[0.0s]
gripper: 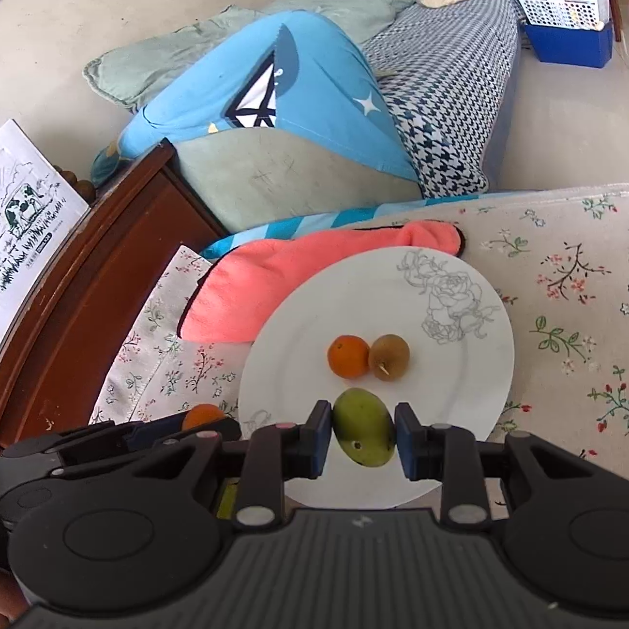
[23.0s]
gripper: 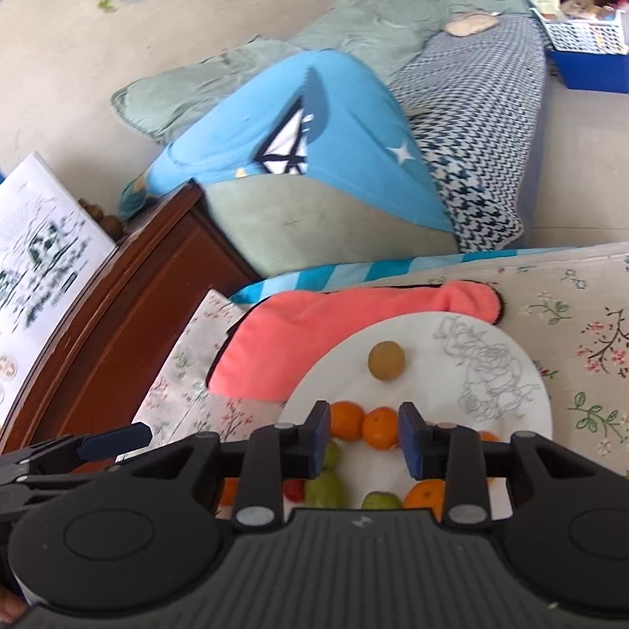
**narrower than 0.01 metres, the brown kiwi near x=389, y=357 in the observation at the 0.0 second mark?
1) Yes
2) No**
2

